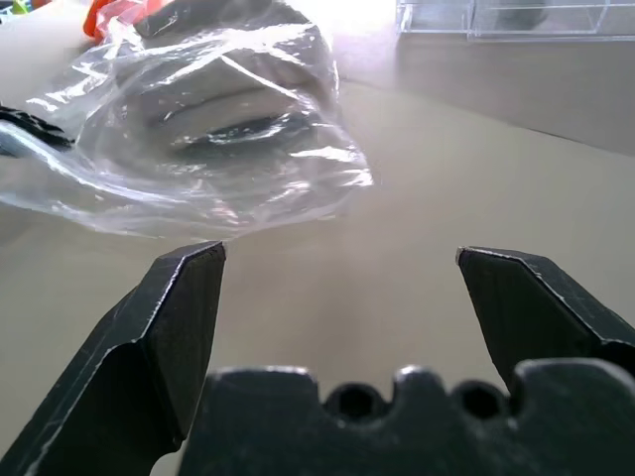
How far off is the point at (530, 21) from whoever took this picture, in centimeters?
About 32 centimeters.

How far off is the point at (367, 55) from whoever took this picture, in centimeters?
About 35 centimeters.

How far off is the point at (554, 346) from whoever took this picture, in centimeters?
About 7 centimeters.

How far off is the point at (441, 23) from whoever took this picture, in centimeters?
About 34 centimeters.

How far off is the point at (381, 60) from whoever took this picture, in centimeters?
About 34 centimeters.

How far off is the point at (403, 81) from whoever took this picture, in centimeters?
About 32 centimeters.

